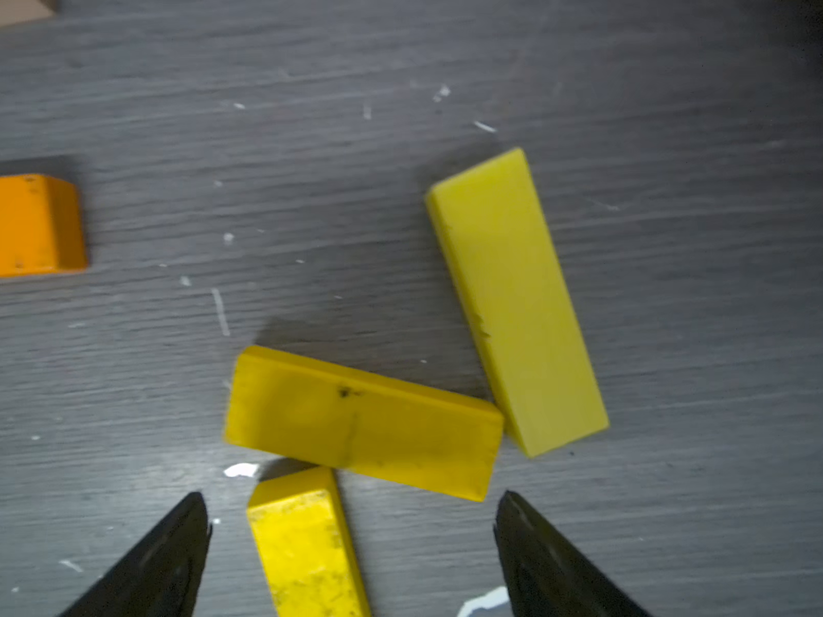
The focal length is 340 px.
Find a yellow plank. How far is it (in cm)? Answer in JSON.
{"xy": [485, 209], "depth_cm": 10.6}
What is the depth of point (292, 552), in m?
0.120
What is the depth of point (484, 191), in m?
0.106
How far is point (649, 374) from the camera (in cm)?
12.4
